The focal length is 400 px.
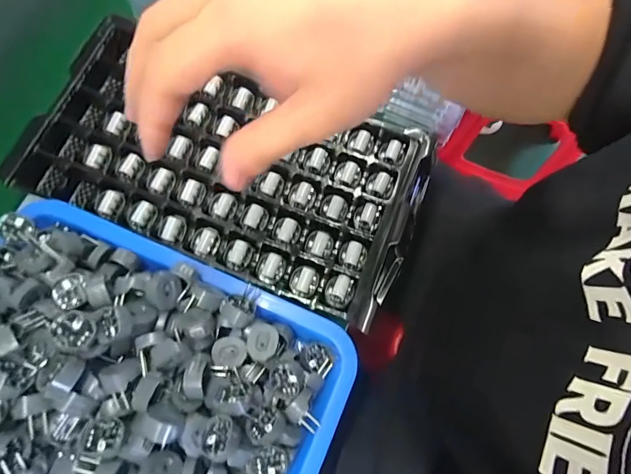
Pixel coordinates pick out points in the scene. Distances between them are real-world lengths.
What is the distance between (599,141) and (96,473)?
0.46 metres

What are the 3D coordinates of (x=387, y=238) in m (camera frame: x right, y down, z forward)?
(0.069, 0.001, 0.377)

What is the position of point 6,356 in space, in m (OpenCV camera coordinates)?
(-0.214, 0.083, 0.284)

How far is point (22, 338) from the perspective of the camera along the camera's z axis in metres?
0.30

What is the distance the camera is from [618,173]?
0.27 metres

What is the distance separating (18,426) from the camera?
28.2cm

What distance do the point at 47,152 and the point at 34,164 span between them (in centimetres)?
1.6

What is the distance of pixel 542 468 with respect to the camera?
0.22 meters

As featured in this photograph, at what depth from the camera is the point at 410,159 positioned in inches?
15.40

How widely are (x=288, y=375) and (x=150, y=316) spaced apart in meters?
0.12

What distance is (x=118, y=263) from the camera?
353 mm

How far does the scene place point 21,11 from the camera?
118.4cm

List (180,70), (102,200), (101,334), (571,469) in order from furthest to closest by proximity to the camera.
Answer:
(102,200) > (101,334) > (571,469) > (180,70)

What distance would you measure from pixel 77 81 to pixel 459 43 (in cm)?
36.9

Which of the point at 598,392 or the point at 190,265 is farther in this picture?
the point at 190,265

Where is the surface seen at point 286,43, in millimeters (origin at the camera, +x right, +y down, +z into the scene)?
(-12, -79, 165)

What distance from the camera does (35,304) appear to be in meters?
0.31

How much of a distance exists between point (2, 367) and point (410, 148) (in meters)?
0.37

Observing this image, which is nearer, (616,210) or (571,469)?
(571,469)

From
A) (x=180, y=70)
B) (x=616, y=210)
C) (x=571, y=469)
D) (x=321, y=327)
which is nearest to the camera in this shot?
(x=180, y=70)

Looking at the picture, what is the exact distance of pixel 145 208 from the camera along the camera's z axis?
37.3 centimetres

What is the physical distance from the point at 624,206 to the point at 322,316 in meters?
0.23

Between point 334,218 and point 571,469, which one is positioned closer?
point 571,469
